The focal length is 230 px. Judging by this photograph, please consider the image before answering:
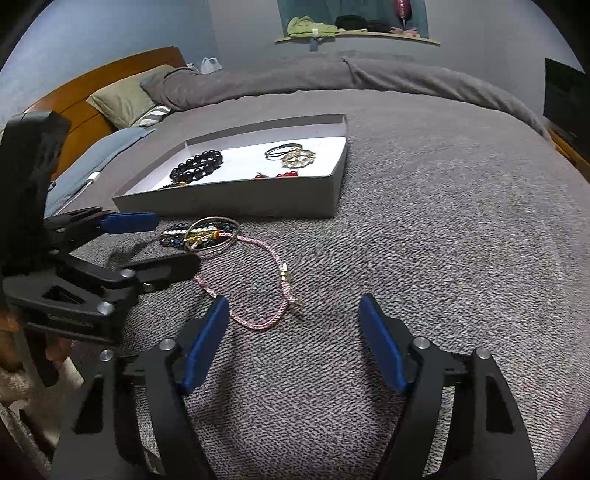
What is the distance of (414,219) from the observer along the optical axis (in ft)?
0.496

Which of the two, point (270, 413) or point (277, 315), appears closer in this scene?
point (270, 413)

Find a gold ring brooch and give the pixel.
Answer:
[299, 158]

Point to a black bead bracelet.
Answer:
(200,164)

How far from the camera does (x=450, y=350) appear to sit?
96mm

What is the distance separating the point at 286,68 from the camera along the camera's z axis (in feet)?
2.287

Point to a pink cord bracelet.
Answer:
(266, 281)

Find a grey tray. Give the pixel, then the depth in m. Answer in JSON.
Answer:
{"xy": [236, 201], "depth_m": 0.182}

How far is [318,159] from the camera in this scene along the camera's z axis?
25.0cm

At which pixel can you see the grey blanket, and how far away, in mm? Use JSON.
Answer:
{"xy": [423, 221], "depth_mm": 148}

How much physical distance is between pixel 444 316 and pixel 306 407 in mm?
95

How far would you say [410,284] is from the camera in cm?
12.4

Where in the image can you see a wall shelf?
[354, 34]

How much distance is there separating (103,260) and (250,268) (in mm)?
192

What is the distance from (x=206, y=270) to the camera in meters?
0.158

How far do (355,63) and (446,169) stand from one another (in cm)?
65.3

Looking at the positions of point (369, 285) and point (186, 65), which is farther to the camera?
point (186, 65)

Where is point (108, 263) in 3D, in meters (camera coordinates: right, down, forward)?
(-0.200, 0.024, 0.188)

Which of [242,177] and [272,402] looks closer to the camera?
[272,402]

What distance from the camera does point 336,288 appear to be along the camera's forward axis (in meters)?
0.133

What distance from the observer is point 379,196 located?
180 mm

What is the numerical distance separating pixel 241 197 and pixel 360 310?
0.123 m

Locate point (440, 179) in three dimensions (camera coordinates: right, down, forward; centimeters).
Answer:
(14.8, -6.2, 18.5)
